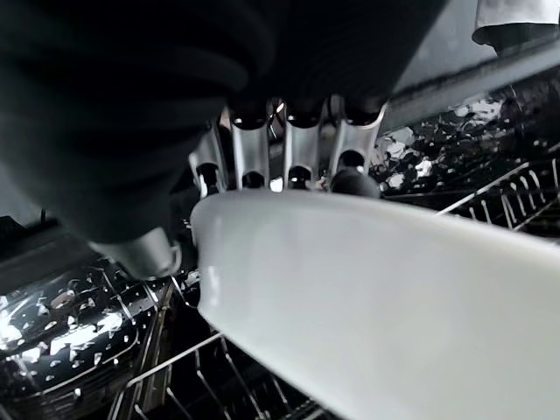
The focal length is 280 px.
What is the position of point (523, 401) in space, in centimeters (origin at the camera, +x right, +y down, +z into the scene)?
(6.1, 4.2, 6.4)

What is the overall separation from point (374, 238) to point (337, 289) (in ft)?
0.068

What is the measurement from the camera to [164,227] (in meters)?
0.086

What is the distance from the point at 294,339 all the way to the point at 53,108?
9.2 cm

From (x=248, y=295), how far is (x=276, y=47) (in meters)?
0.082

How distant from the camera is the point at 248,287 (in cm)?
10.7

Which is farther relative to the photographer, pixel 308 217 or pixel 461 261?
pixel 308 217

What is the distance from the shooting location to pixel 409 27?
6.1 centimetres

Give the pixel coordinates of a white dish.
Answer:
(385,297)

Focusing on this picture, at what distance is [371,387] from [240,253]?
6.1 cm

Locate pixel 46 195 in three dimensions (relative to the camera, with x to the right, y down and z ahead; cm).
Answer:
(-5.2, -0.7, 6.5)

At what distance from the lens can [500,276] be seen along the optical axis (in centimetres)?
6.5

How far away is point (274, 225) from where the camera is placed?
0.096 metres

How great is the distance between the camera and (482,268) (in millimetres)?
66

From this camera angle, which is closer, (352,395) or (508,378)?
(508,378)

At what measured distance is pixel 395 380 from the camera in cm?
8.1

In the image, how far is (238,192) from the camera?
0.103 m
